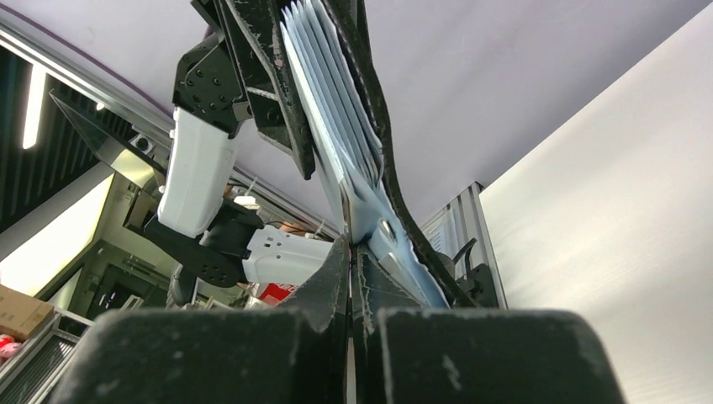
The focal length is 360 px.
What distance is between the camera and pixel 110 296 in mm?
4207

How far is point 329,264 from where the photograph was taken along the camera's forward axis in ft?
0.367

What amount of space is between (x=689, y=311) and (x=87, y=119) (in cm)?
78.8

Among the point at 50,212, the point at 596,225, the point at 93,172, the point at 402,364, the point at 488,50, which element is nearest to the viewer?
the point at 402,364

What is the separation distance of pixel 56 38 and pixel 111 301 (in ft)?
14.654

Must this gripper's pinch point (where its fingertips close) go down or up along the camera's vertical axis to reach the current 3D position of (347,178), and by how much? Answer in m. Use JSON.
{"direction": "up", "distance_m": 0.025}

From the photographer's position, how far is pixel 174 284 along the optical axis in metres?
0.607

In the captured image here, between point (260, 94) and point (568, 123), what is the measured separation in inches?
21.81

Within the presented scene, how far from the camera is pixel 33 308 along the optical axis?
9.009ft

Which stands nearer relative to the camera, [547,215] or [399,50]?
[547,215]

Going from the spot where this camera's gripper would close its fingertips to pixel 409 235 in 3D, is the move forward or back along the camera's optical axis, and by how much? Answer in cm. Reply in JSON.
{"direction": "back", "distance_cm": 2.6}

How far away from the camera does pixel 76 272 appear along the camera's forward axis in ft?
13.411

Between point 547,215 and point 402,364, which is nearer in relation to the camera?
point 402,364

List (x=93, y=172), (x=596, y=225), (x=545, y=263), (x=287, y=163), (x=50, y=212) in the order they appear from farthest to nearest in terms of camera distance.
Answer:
(x=93, y=172), (x=50, y=212), (x=287, y=163), (x=545, y=263), (x=596, y=225)

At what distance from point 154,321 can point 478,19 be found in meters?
0.623

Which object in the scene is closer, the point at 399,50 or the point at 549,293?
the point at 549,293

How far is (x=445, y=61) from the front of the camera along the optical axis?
590mm

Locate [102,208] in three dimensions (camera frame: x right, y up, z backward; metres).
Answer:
(-2.988, -0.059, -4.280)

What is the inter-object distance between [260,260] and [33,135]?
11.578 feet

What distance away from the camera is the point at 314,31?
0.125 meters

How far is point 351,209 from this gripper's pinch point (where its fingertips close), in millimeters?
30

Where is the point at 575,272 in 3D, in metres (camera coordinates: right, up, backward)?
(0.256, -0.080, -0.419)

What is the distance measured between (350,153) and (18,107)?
3.588m

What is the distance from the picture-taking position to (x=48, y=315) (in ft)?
9.125

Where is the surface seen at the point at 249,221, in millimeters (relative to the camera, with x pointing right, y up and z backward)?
(-134, -23, -462)

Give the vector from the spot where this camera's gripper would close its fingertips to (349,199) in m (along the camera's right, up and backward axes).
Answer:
(0.000, 0.018, 0.029)

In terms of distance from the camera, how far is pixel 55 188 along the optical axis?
363.6 cm
